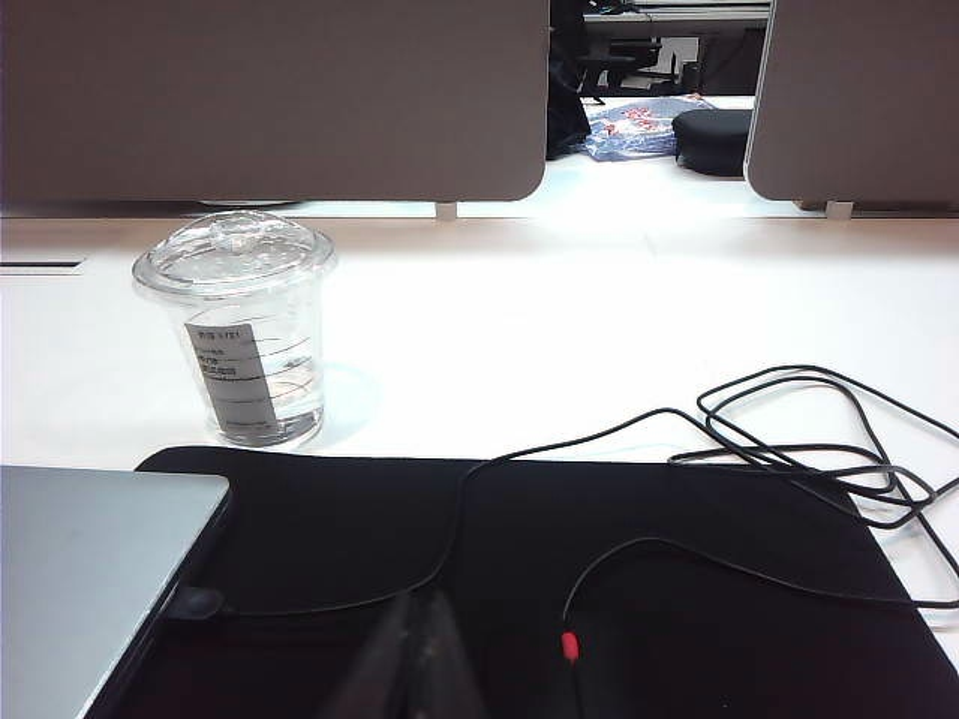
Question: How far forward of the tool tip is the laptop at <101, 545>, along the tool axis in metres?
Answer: 0.133 meters

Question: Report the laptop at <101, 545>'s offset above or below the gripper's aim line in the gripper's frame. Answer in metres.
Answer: 0.130 meters down

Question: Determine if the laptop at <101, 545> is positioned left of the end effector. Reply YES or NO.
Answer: YES

